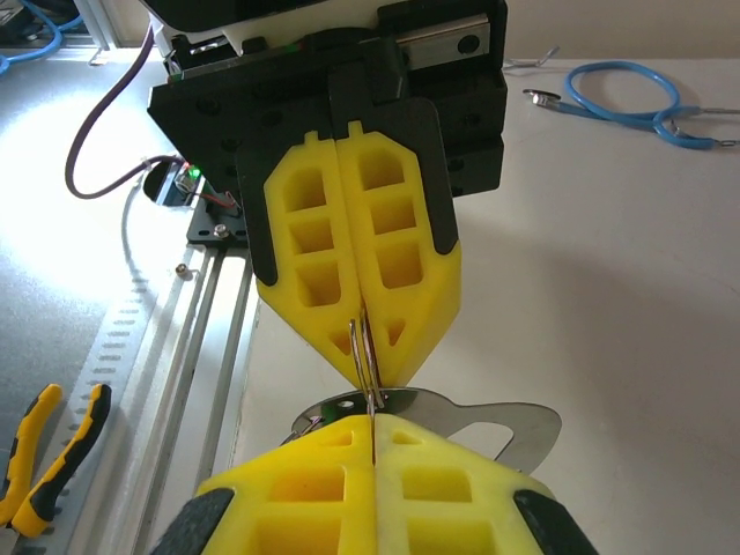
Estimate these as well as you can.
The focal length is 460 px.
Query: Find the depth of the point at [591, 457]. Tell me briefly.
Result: 30.3 cm.
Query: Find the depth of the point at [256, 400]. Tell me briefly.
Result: 33.2 cm.
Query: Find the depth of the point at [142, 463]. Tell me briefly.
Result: 30.5 cm.
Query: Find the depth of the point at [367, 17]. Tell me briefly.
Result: 12.5 cm.
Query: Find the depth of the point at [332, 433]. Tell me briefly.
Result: 8.2 cm.
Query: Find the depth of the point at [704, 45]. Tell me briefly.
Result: 66.8 cm.
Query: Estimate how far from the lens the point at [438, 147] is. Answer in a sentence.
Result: It's about 11.3 cm away.
